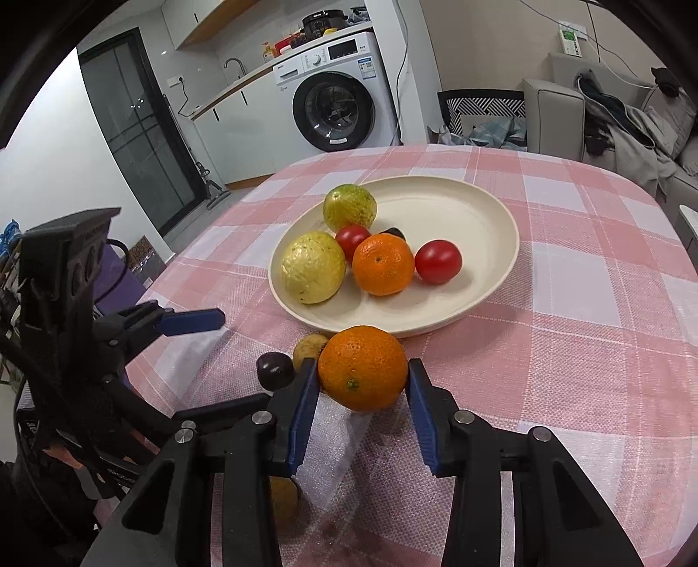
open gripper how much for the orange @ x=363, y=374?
Approximately 0.039 metres
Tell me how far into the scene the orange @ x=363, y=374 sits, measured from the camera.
Approximately 0.105 metres
